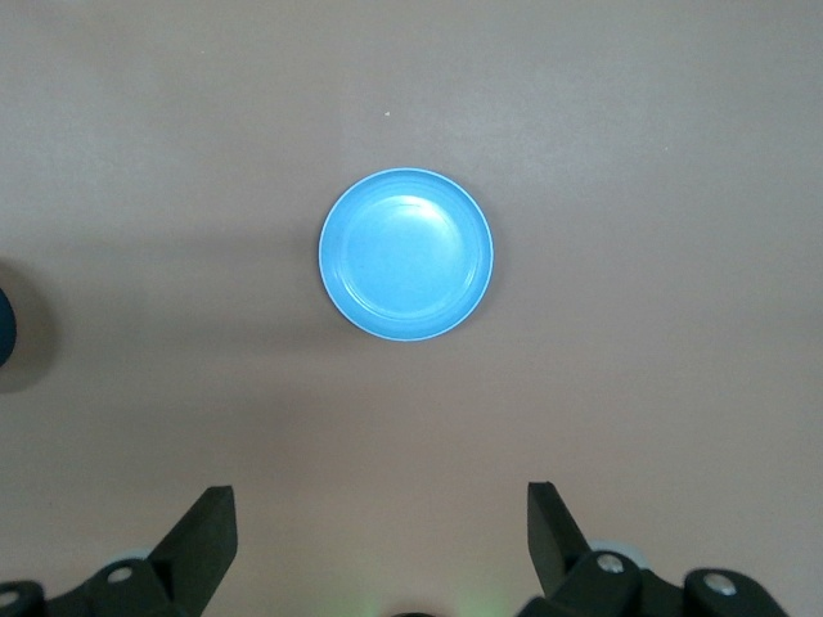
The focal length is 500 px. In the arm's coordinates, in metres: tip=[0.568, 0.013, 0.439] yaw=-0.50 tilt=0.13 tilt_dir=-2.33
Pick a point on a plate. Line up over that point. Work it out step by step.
Plate: pixel (406, 253)
Where the gripper would land: (413, 275)
Offset right in the image ≈ -0.008 m
Offset up in the image ≈ 0.024 m
Image right, in the arm's axes = (cos(yaw), sin(yaw)) = (cos(-0.50), sin(-0.50)) = (0.878, -0.479)
Image up, in the arm's axes = (-sin(yaw), cos(yaw)) = (0.479, 0.878)
Move = offset right × image right + offset up × image up = -0.008 × (0.878, -0.479) + 0.024 × (0.479, 0.878) = (0.004, 0.025) m
New position = tip + move = (0.568, 0.013) + (0.004, 0.025) = (0.572, 0.038) m
Distance to move = √(0.004² + 0.025²) = 0.025 m
Lined up before the move (within 0.02 m)? 0.025 ≥ 0.02, so no
